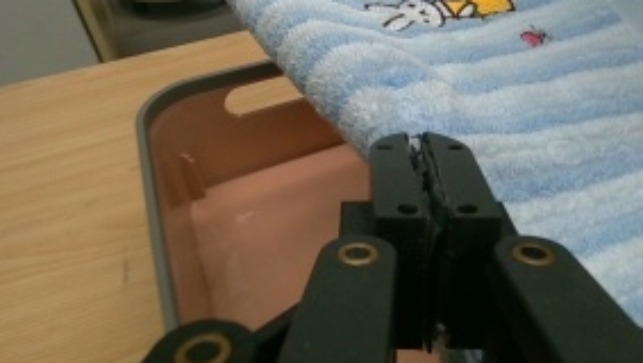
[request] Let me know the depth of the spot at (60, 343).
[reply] 30.2 cm.
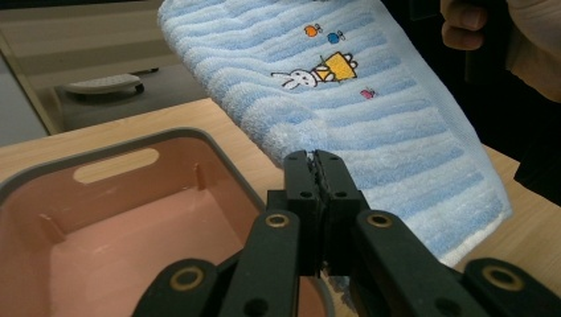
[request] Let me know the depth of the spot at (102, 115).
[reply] 158.8 cm.
